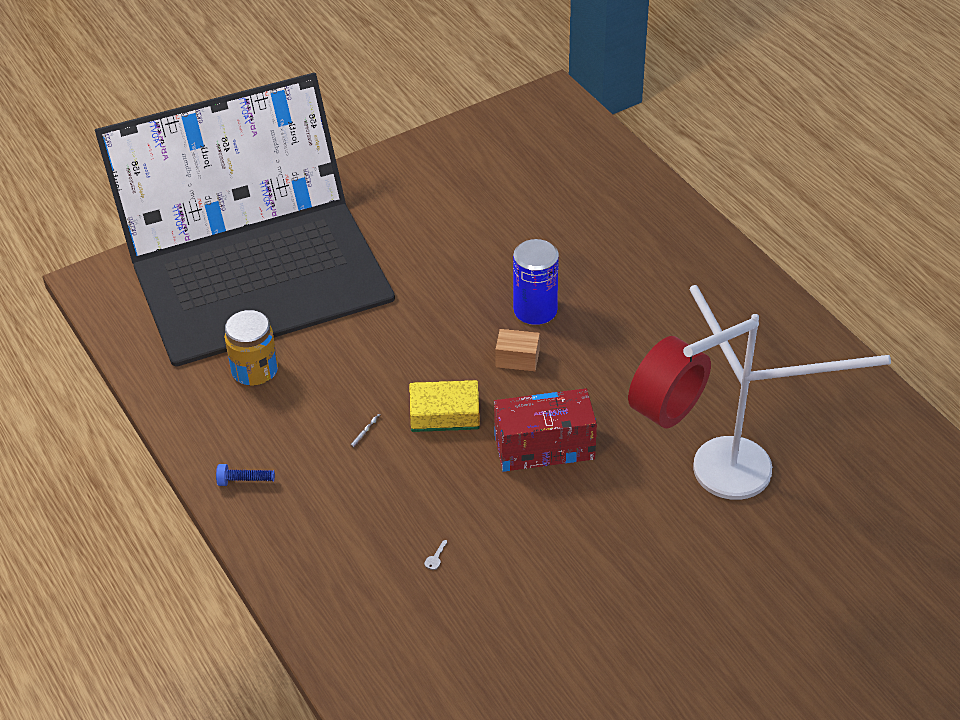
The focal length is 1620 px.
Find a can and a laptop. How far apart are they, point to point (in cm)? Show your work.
Can: at (535, 281), depth ≈ 237.6 cm
Laptop: at (239, 216), depth ≈ 257.4 cm
Difference across the image ≈ 47.7 cm
Depth difference = 257.4 - 237.6 = 19.8 cm
Total distance = √(difference across the image² + depth difference²) = √(47.7² + 19.8²) = 51.6 cm
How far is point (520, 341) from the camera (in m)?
2.371
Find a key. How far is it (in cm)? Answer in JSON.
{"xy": [435, 558], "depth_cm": 214.9}
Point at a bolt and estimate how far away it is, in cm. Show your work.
Position in the image: (241, 475)
Opposite edges: (216, 475), (274, 475)
Size in pixels = 274 - 216 = 58 px
Physical size ≈ 7.9 cm
Distance = focal length × physical size / size in pixels = 1620 × 7.9 / 58 = 220.7 cm
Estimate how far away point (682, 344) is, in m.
1.972
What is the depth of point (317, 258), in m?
2.538
